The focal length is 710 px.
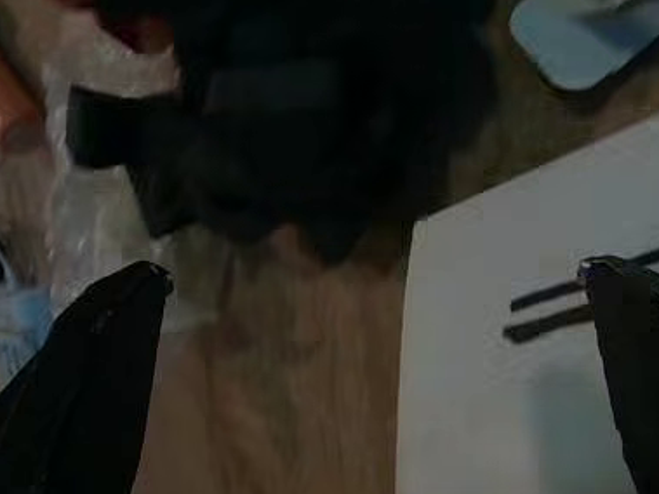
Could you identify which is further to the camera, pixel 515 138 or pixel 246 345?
pixel 246 345

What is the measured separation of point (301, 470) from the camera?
0.881 feet

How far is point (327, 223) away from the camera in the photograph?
0.215 metres

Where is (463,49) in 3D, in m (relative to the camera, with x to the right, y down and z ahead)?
(0.034, -0.049, 0.174)

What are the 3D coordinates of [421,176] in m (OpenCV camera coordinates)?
(0.025, -0.019, 0.193)

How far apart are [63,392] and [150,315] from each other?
0.087 feet

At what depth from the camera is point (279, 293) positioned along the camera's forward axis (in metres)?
0.255

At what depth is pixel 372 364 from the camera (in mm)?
227

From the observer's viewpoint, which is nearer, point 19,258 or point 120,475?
point 120,475

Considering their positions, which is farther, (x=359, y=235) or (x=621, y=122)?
(x=359, y=235)

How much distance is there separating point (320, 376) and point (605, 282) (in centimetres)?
15.5

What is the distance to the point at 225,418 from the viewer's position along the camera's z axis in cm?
29.9

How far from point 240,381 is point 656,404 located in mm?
212

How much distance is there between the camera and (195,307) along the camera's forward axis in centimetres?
29.4

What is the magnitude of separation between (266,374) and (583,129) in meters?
0.159

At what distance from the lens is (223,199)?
21.2 centimetres

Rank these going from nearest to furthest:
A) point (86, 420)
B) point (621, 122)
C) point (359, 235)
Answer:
point (86, 420) → point (621, 122) → point (359, 235)

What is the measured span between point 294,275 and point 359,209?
4.9 cm

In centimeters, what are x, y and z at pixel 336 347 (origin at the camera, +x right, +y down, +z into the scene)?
(0.2, 3.3, 23.8)

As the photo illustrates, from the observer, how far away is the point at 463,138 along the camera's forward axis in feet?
0.592

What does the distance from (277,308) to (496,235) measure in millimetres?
108

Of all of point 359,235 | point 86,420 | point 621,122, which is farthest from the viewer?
point 359,235

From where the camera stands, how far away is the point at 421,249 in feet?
0.622
